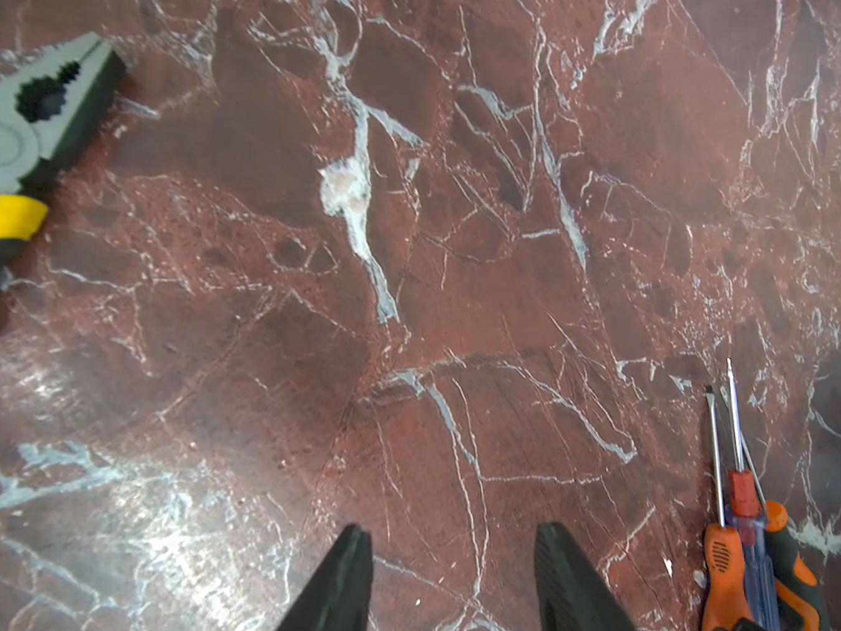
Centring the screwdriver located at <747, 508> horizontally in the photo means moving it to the left.
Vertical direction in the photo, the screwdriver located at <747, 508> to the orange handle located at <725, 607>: down.
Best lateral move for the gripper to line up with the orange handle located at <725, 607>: right.
